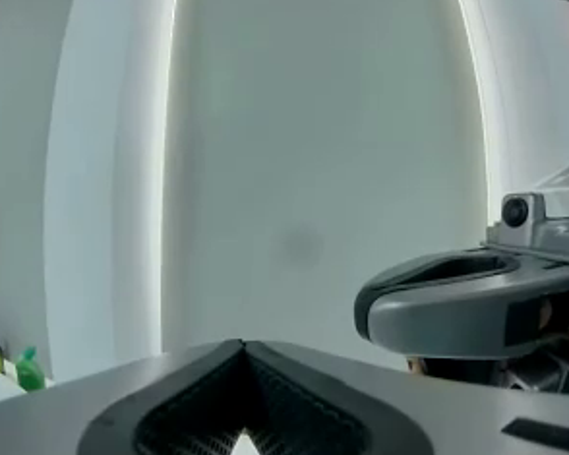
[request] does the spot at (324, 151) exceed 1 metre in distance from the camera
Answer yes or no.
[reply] No
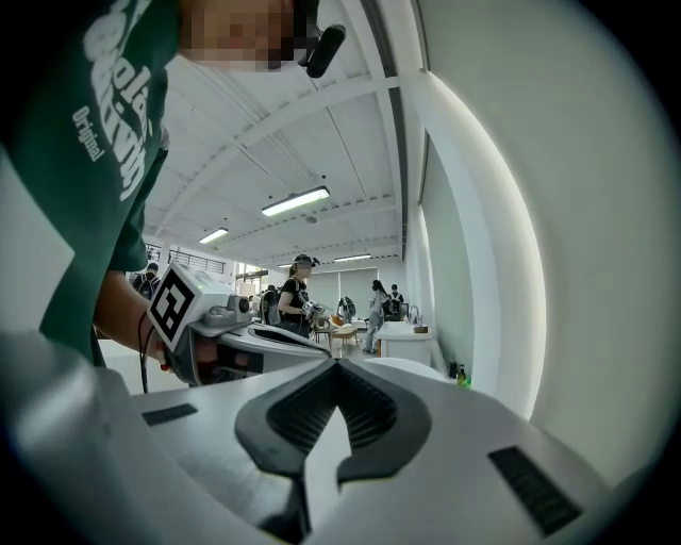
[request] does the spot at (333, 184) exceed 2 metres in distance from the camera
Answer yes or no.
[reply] Yes
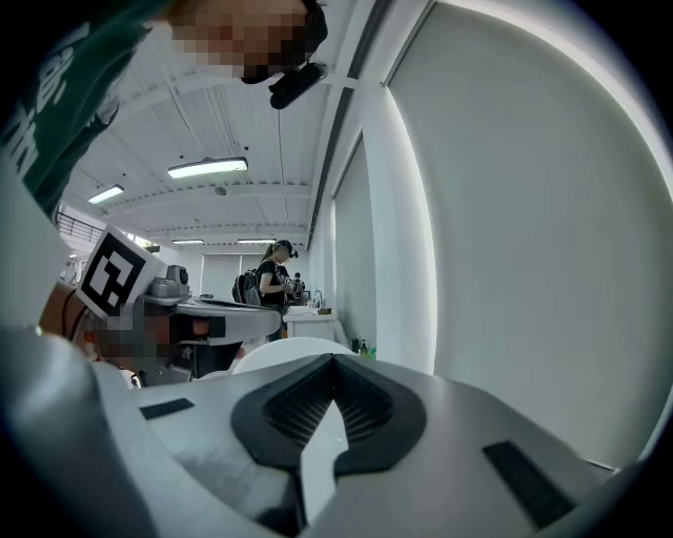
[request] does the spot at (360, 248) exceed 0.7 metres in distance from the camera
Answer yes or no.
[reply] Yes
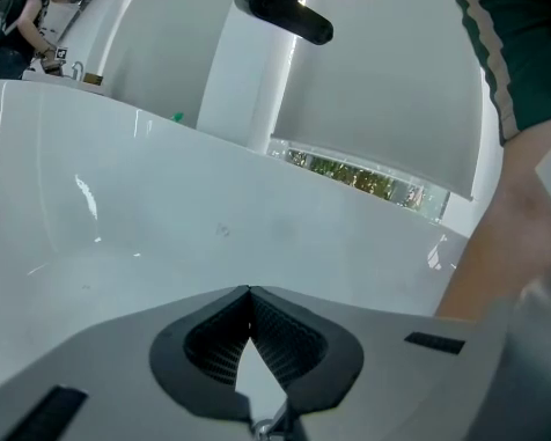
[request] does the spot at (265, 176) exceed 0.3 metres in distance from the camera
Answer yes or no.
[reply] Yes
